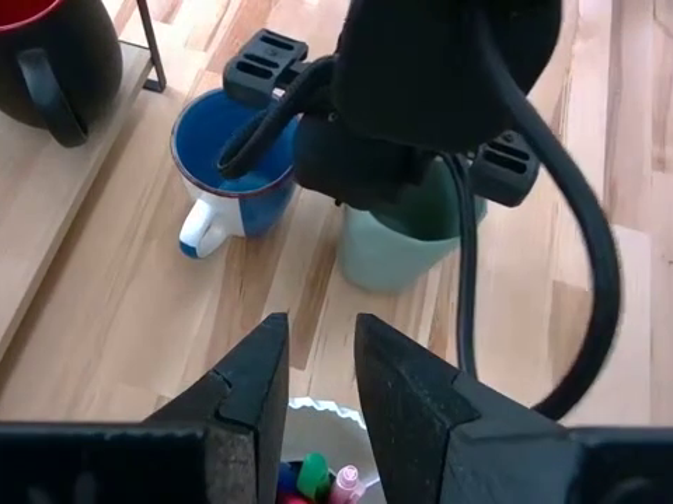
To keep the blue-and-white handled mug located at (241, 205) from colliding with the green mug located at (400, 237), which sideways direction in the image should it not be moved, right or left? Right
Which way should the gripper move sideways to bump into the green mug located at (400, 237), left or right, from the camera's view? Right
